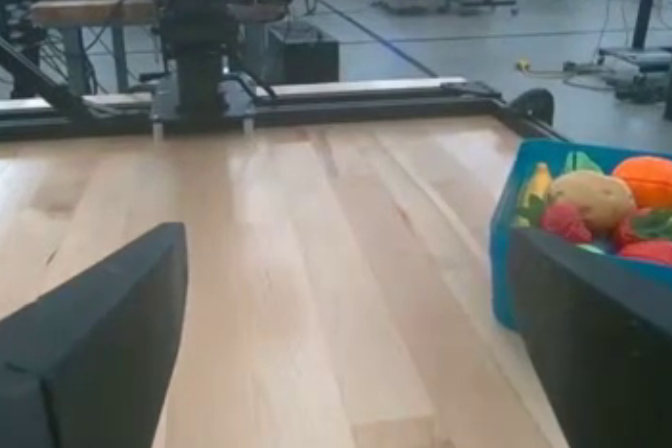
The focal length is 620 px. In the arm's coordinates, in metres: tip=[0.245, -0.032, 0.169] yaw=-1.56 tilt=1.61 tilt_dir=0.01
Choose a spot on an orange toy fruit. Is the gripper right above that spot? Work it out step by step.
Orange toy fruit: pixel (655, 177)
Going straight down, the gripper lands: below the picture
Offset right in the picture ≈ 0.257 m
Offset up in the picture ≈ 0.328 m
Picture right, in the arm's axes = (cos(yaw), sin(yaw)) = (cos(-1.56), sin(-1.56)) = (0.011, -1.000)
Picture up, in the arm's axes = (-sin(yaw), cos(yaw)) = (1.000, 0.011)
Move = offset right * picture right + offset up * picture up = 0.257 * (0.011, -1.000) + 0.328 * (1.000, 0.011) = (0.331, -0.253) m
Goal = tip + move = (0.245, -0.032) + (0.331, -0.253) = (0.576, -0.285) m
Distance to move = sqrt(0.331^2 + (-0.253)^2) = 0.417 m
Lined up (within 0.02 m)? 0.417 >= 0.02, so no
